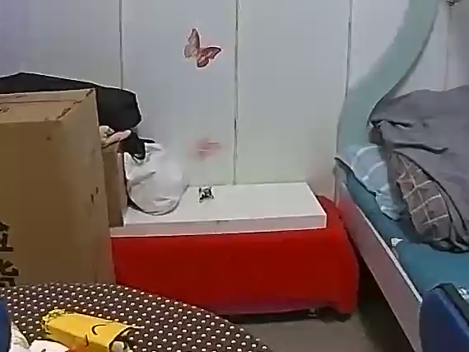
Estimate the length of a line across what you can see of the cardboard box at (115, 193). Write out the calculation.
Physical span ≈ 25.4 cm
Endpoints: (111, 145), (119, 226)
Span in the image = √((119 - 111)² + (226 - 145)²) = 81 px
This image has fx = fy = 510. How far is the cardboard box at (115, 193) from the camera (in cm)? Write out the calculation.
Distance from the camera = focal length · physical span / span in the image = 510 · 25.4 / 81 = 159.9 cm
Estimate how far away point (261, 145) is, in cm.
184.2
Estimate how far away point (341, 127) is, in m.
1.81
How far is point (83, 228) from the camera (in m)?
1.17
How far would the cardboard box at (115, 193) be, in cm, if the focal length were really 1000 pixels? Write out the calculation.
Distance from the camera = focal length · physical span / span in the image = 1000 · 25.4 / 81 = 313.6 cm
